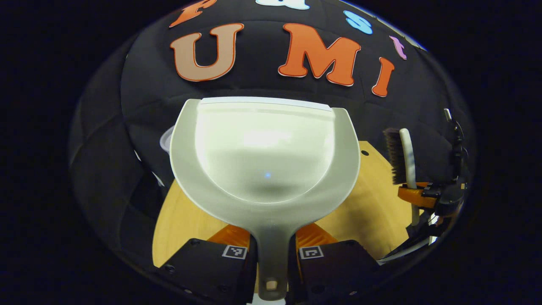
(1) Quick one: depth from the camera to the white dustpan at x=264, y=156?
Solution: Approximately 0.138 meters.
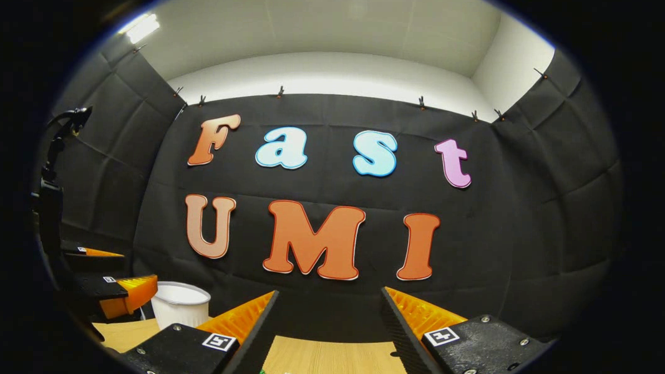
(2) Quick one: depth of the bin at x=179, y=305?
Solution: Approximately 0.362 meters.
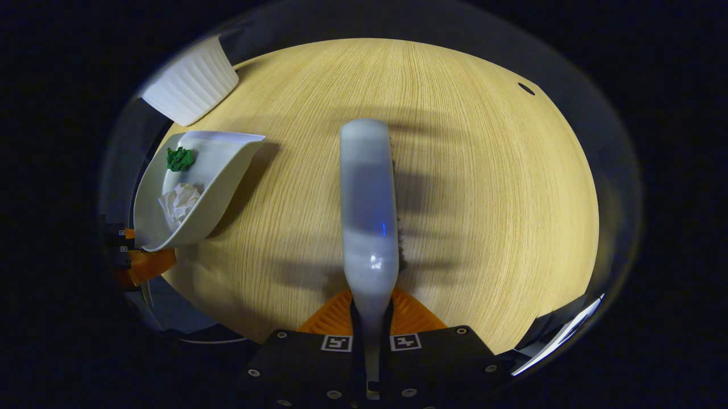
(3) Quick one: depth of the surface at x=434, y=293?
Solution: Approximately 0.138 meters.
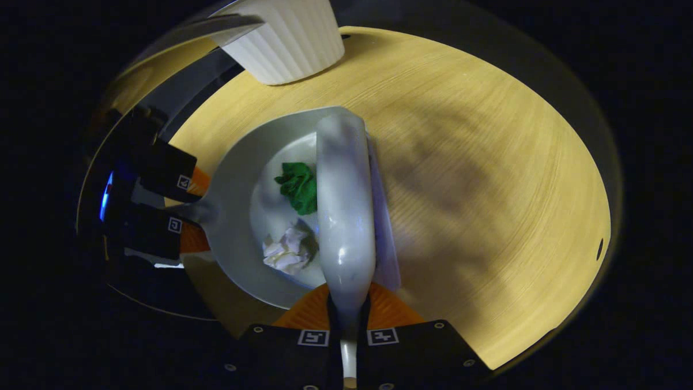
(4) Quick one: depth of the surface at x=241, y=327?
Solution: Approximately 0.196 meters.
